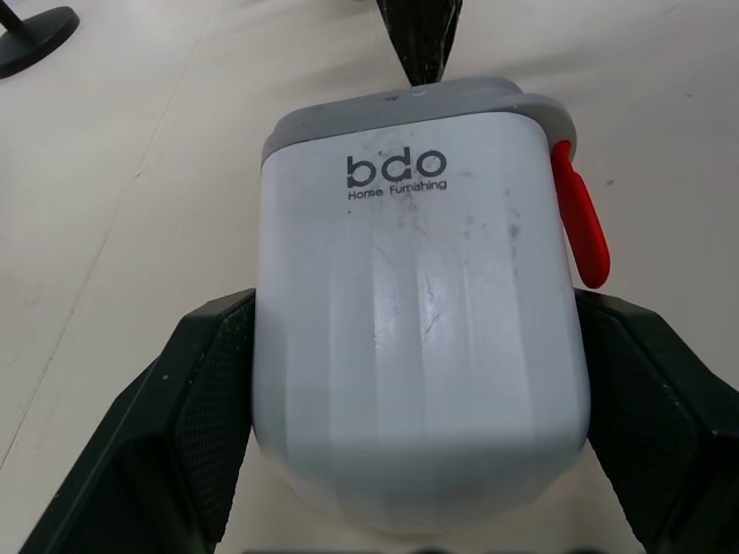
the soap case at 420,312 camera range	76 mm
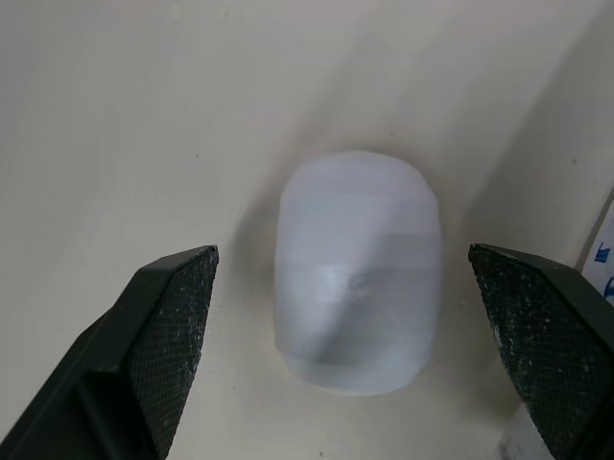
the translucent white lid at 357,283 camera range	86 mm
